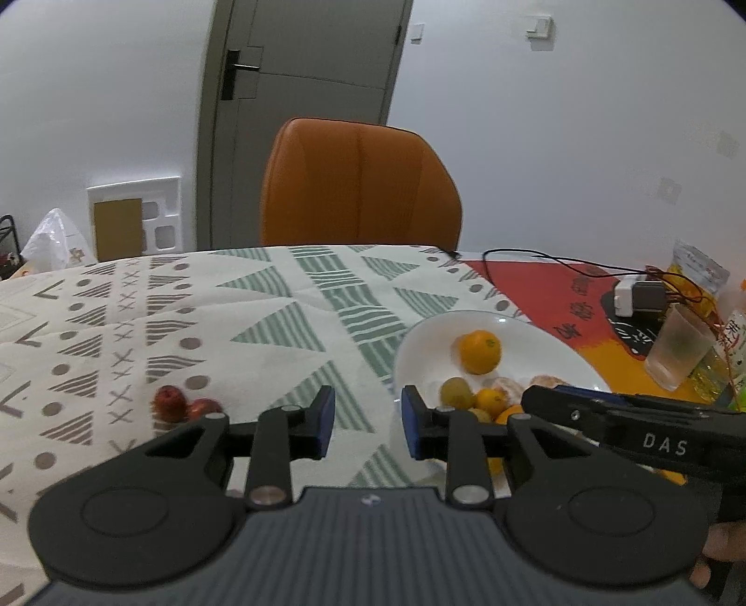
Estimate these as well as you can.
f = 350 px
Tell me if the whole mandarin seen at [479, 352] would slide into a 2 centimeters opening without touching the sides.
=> No
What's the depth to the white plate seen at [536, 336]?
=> 31.4 centimeters
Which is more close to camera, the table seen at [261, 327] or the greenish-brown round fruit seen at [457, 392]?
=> The greenish-brown round fruit
